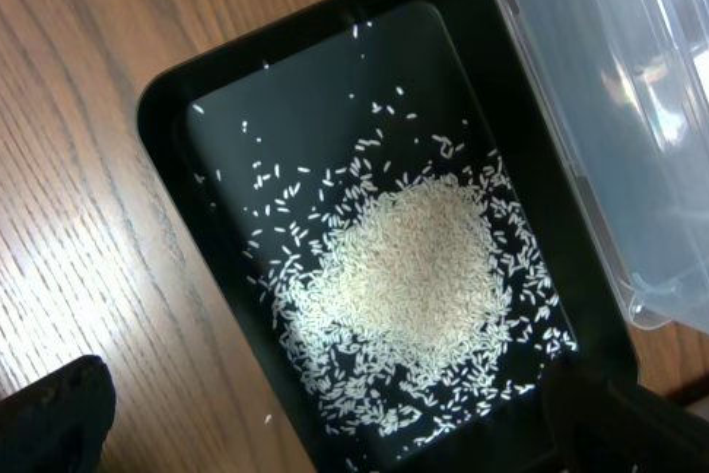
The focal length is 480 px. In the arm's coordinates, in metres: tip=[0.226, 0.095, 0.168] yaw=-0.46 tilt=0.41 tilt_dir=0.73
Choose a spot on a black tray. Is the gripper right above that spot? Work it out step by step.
Black tray: pixel (429, 6)
Where the gripper would land: (272, 248)
Error right in the picture ≈ 0.086 m
Error up in the picture ≈ 0.137 m
Picture right, in the arm's axes = (cos(yaw), sin(yaw)) = (cos(-0.46), sin(-0.46)) = (0.896, -0.444)
Picture up, in the arm's axes = (-sin(yaw), cos(yaw)) = (0.444, 0.896)
Move = error right × picture right + error up × picture up = 0.086 × (0.896, -0.444) + 0.137 × (0.444, 0.896) = (0.138, 0.085) m
New position = tip + move = (0.226, 0.095) + (0.138, 0.085) = (0.364, 0.180) m
Distance to move = √(0.138² + 0.085²) = 0.162 m
Lined up (within 0.02 m)? 0.162 ≥ 0.02, so no
